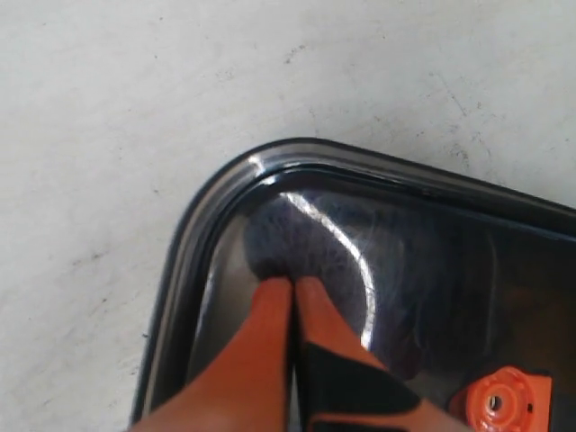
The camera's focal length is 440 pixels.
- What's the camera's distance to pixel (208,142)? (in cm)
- It's about 16.4 cm away.
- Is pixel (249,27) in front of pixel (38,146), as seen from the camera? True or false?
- false
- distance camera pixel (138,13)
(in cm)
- It's roughly 15.4 cm from the lens.
